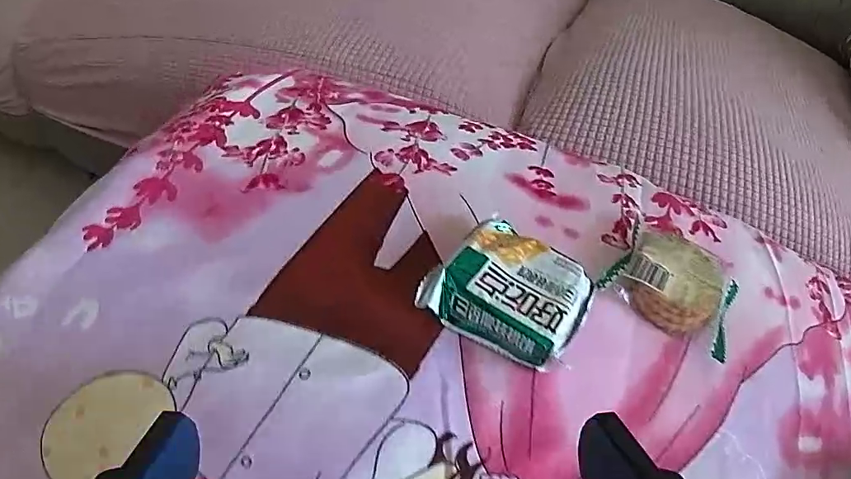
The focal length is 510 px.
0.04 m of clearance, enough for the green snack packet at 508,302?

no

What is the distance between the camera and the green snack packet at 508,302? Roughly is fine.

8 in

